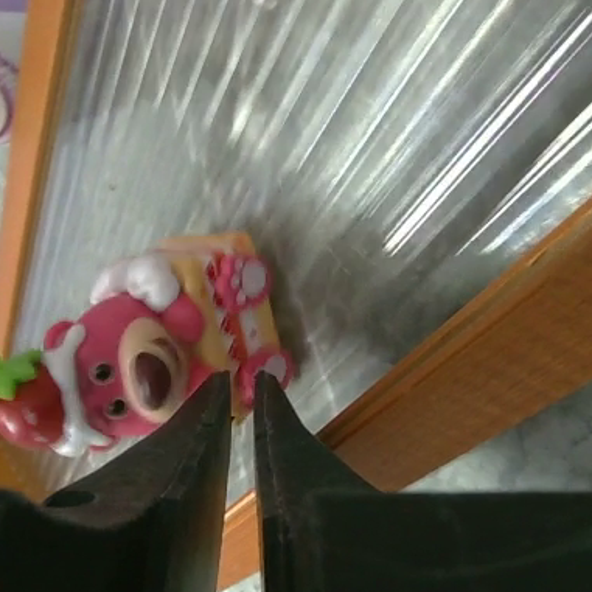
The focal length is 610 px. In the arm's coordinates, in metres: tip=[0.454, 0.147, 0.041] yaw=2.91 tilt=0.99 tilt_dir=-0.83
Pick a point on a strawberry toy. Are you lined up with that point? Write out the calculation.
Strawberry toy: at (19, 393)
Spot straight below the gripper: (256, 384)
Error right in the picture ≈ -0.021 m
Error up in the picture ≈ 0.006 m
Picture right, in the arm's axes = (cos(yaw), sin(yaw)) = (cos(2.91), sin(2.91)) = (-0.973, 0.230)
Picture up, in the arm's axes = (-sin(yaw), cos(yaw)) = (-0.230, -0.973)
Move = error right · picture right + error up · picture up = -0.021 · (-0.973, 0.230) + 0.006 · (-0.230, -0.973) = (0.019, -0.011) m
New position = tip + move = (0.454, 0.147) + (0.019, -0.011) = (0.473, 0.136) m
Distance to move = √(0.019² + (-0.011)²) = 0.022 m
Lined up (within 0.02 m)? 0.022 ≥ 0.02, so no
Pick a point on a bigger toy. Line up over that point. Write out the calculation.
Bigger toy: at (181, 313)
Spot straight below the gripper: (256, 384)
Error right in the picture ≈ -0.014 m
Error up in the picture ≈ 0.018 m
Picture right, in the arm's axes = (cos(yaw), sin(yaw)) = (cos(2.91), sin(2.91)) = (-0.973, 0.230)
Picture up, in the arm's axes = (-sin(yaw), cos(yaw)) = (-0.230, -0.973)
Move = error right · picture right + error up · picture up = -0.014 · (-0.973, 0.230) + 0.018 · (-0.230, -0.973) = (0.009, -0.021) m
New position = tip + move = (0.454, 0.147) + (0.009, -0.021) = (0.463, 0.126) m
Distance to move = √(0.009² + (-0.021)²) = 0.023 m
Lined up to begin with (within 0.02 m)? 0.023 ≥ 0.02, so no
